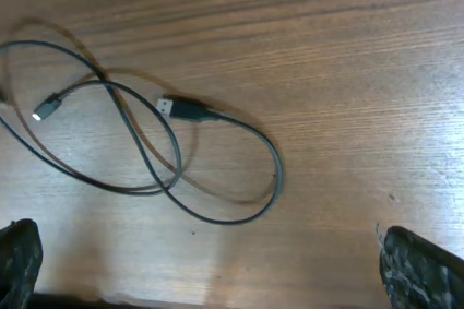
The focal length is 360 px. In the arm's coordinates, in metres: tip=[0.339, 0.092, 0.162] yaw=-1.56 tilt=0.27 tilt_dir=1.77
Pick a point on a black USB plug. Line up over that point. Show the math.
Black USB plug: at (185, 108)
Where the gripper would land: (281, 51)
Error right in the picture ≈ -0.070 m
Error up in the picture ≈ -0.050 m
Picture right, in the arm's axes = (cos(yaw), sin(yaw)) = (cos(-1.56), sin(-1.56)) = (0.011, -1.000)
Picture up, in the arm's axes = (-sin(yaw), cos(yaw)) = (1.000, 0.011)
Move = error right · picture right + error up · picture up = -0.070 · (0.011, -1.000) + (-0.050) · (1.000, 0.011) = (-0.051, 0.069) m
Goal = tip + move = (0.339, 0.092) + (-0.051, 0.069) = (0.288, 0.161) m
Length of the move = √((-0.051)² + 0.069²) = 0.086 m
Lined up already (within 0.02 m)? 0.086 ≥ 0.02, so no
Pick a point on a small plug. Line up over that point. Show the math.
Small plug: at (50, 103)
Where the gripper would land: (281, 51)
Error right in the picture ≈ -0.199 m
Error up in the picture ≈ -0.064 m
Picture right, in the arm's axes = (cos(yaw), sin(yaw)) = (cos(-1.56), sin(-1.56)) = (0.011, -1.000)
Picture up, in the arm's axes = (-sin(yaw), cos(yaw)) = (1.000, 0.011)
Move = error right · picture right + error up · picture up = -0.199 · (0.011, -1.000) + (-0.064) · (1.000, 0.011) = (-0.066, 0.198) m
Goal = tip + move = (0.339, 0.092) + (-0.066, 0.198) = (0.273, 0.290) m
Length of the move = √((-0.066)² + 0.198²) = 0.209 m
Lined up already (within 0.02 m)? 0.209 ≥ 0.02, so no
